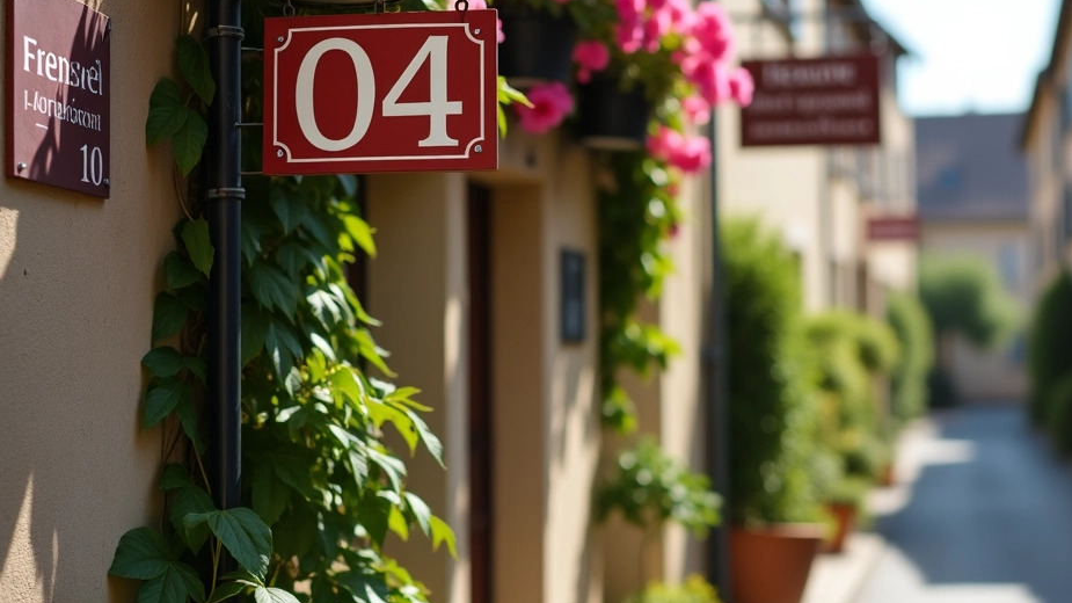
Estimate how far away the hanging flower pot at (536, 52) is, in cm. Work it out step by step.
Edge pixels: (520, 8), (520, 88)
Physical size ≈ 30.1 cm
Size in pixels = 88 - 8 = 80 px
Focal length ≈ 1590 px
Depth = focal length * physical size / size in pixels = 1590 * 30.1 / 80 = 598.2 cm
